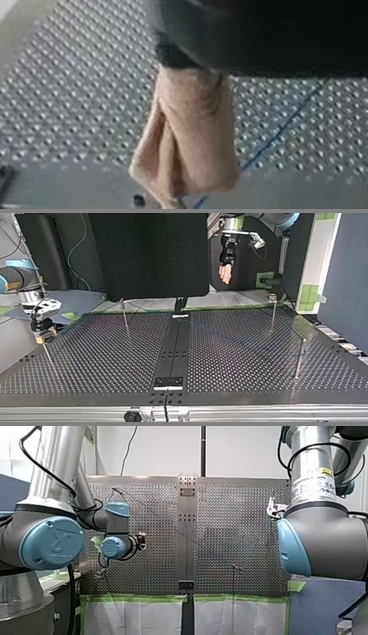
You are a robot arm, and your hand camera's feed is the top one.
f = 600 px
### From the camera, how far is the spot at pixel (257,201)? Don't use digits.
Five hundred forty-eight millimetres.

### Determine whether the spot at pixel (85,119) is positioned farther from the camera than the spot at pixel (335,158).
Yes.

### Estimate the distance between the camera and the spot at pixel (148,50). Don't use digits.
Seven hundred sixty-eight millimetres.

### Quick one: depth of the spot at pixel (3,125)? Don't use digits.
Six hundred seventy-six millimetres.

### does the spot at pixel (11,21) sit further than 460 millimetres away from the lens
Yes.

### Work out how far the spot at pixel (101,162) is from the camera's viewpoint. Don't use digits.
Six hundred thirteen millimetres.

